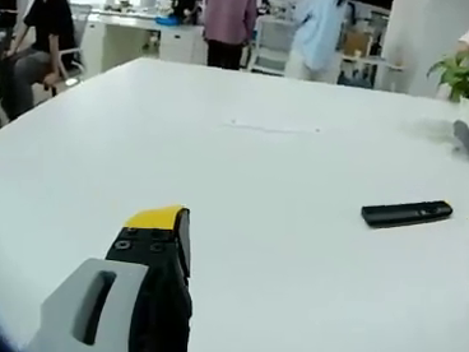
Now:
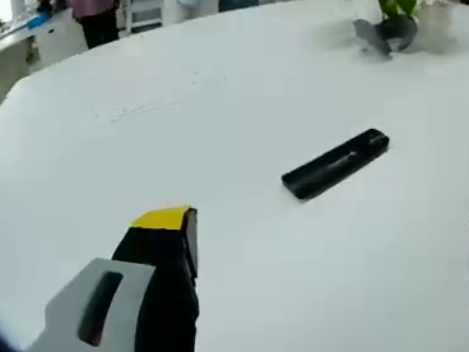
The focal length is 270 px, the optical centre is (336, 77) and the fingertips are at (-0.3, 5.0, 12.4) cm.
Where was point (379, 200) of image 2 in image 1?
[430, 249]
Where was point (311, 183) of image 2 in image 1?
[386, 219]
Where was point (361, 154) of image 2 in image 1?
[428, 215]
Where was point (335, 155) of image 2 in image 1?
[409, 207]
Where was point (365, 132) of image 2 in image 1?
[436, 201]
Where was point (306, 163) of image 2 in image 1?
[387, 205]
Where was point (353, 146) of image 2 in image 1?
[425, 207]
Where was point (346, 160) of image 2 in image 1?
[416, 213]
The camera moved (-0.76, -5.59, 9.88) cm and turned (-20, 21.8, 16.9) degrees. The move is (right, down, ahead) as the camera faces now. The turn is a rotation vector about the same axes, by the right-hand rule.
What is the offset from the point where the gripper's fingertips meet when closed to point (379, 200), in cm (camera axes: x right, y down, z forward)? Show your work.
Match in image 1: (430, 249)
Lens distortion: too large to triangulate
Depth ~ 27.4 cm
Right of the camera ~ 4.7 cm
Down from the camera ~ 13.6 cm
From the fingertips = (right, down, depth) - fingertips = (4.7, 13.6, 27.4) - (-0.3, 5.0, 12.4) = (5.0, 8.6, 15.0) cm
Would closing now pinch that exact spot? no
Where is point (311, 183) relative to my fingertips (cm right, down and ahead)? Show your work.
Match in image 1: (386, 219)
Lens distortion: too large to triangulate
Depth ~ 28.0 cm
Right of the camera ~ -2.8 cm
Down from the camera ~ 11.6 cm
From the fingertips = (right, down, depth) - fingertips = (-2.8, 11.6, 28.0) - (-0.3, 5.0, 12.4) = (-2.5, 6.6, 15.6) cm
Would closing now pinch that exact spot? no
